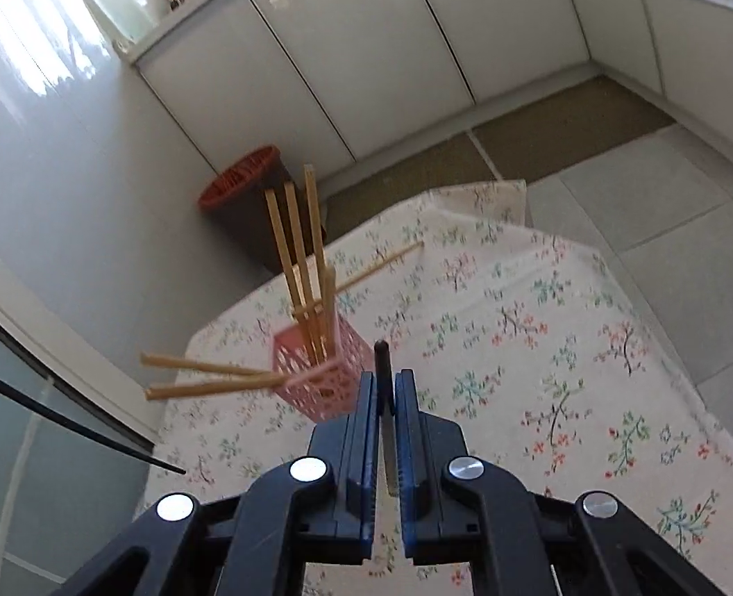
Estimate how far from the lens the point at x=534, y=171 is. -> 37.3in
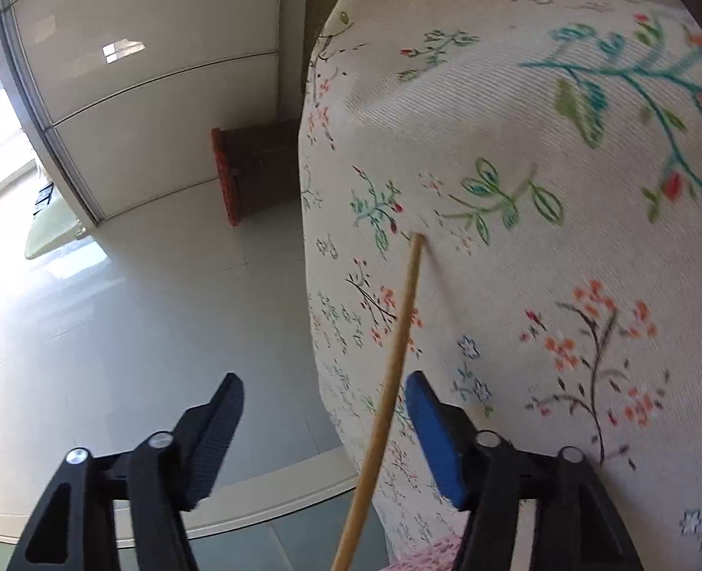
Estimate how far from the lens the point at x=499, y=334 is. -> 2.9in
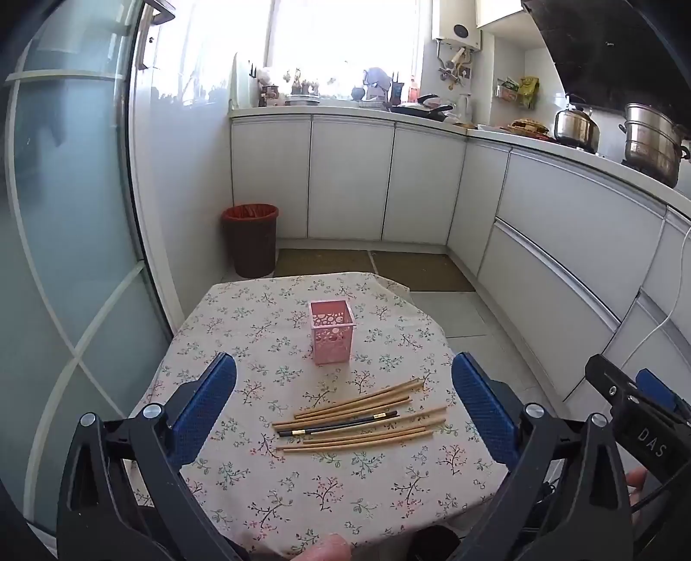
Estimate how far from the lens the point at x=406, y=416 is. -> 15.8in
